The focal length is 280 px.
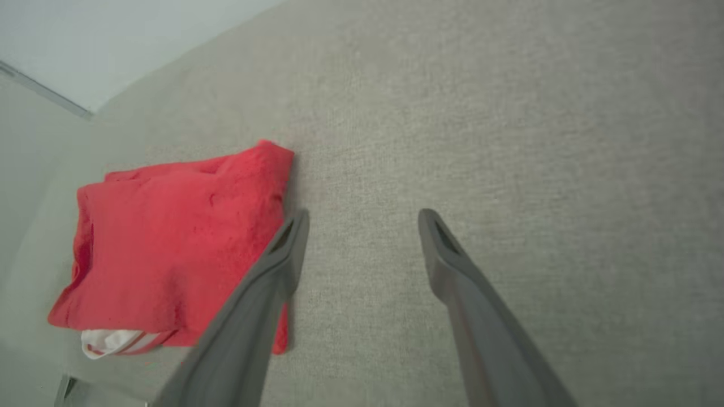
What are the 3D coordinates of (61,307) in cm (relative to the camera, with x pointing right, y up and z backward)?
(-27.0, -9.6, -23.4)

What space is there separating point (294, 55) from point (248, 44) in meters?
0.112

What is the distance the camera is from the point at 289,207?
21.1cm

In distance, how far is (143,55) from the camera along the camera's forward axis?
2.273 ft

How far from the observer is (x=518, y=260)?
5.64 inches

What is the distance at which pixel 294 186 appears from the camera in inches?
8.51

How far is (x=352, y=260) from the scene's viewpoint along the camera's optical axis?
179 mm

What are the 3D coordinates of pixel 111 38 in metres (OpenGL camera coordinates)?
(-0.615, 0.402, -0.650)

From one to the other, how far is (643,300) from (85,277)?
39.6 cm

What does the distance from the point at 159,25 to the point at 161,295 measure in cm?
70.9

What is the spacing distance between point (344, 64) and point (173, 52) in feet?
2.205

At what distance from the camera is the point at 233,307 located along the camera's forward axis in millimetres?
66

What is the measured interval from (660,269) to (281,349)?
0.683 feet

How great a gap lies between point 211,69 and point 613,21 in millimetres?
424

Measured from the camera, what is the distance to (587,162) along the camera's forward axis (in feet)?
0.473

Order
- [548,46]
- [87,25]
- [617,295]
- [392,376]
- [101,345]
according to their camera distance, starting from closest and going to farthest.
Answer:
[617,295], [392,376], [548,46], [101,345], [87,25]

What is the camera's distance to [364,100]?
8.63 inches

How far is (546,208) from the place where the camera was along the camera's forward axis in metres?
0.145

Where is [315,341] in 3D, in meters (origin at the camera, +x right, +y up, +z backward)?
(-0.029, -0.090, -0.175)

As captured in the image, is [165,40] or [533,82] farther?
[165,40]

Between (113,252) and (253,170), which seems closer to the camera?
(253,170)

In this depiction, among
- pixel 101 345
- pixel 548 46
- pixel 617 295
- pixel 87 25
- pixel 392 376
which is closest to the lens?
pixel 617 295

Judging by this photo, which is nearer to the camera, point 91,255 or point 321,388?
point 321,388
